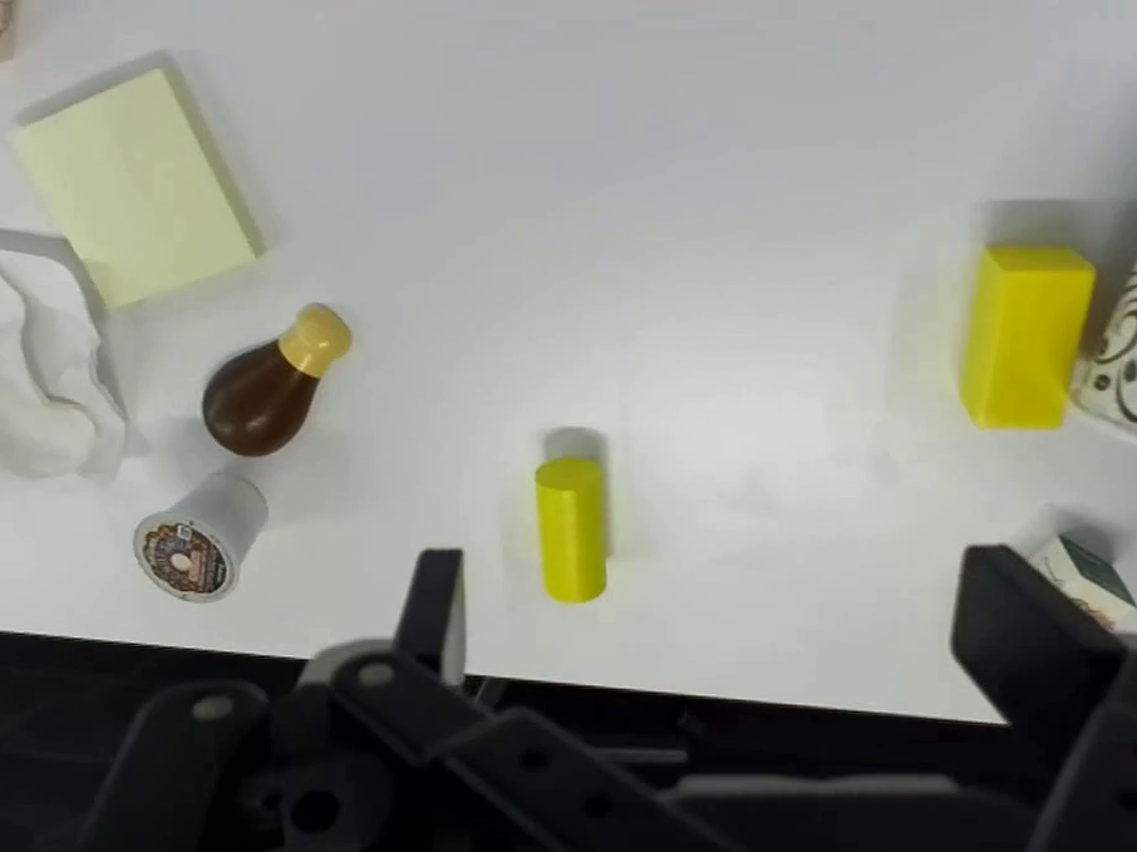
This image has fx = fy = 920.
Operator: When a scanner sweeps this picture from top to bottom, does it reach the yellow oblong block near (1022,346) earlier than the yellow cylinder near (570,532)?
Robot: Yes
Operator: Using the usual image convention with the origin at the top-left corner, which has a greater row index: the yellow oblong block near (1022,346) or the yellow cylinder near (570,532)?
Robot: The yellow cylinder
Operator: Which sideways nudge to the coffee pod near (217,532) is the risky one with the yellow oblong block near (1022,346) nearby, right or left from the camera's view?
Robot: Right
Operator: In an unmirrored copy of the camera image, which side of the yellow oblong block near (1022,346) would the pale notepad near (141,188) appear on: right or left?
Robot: Left
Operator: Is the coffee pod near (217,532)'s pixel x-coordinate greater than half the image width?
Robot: No
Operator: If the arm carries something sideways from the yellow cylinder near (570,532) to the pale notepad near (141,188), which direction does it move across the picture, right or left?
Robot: Left
